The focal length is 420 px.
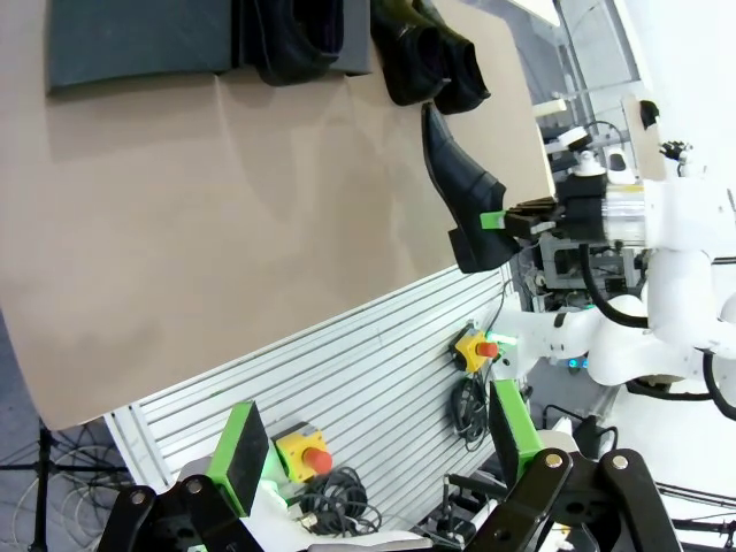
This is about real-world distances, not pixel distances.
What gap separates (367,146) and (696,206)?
483 millimetres

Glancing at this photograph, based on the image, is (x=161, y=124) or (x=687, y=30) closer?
(x=161, y=124)

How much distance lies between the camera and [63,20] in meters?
0.275

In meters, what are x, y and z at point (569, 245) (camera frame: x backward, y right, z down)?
(-2.562, 1.318, -0.245)

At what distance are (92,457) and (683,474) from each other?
3832 millimetres

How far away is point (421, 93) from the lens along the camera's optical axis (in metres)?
0.646

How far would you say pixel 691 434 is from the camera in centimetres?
254.9

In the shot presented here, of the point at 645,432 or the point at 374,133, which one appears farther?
the point at 645,432

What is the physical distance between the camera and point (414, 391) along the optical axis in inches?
35.70

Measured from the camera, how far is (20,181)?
0.322 metres

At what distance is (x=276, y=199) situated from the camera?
21.17 inches

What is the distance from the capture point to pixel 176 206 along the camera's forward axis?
44.9 centimetres

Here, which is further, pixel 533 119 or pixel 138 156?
pixel 533 119

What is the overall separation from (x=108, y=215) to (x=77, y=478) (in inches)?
45.02

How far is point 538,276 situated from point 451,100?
228.7 cm

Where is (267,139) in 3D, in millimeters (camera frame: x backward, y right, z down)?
(-527, -140, -191)

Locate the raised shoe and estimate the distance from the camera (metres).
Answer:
[461, 183], 0.590 metres

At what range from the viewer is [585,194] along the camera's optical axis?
0.465 m
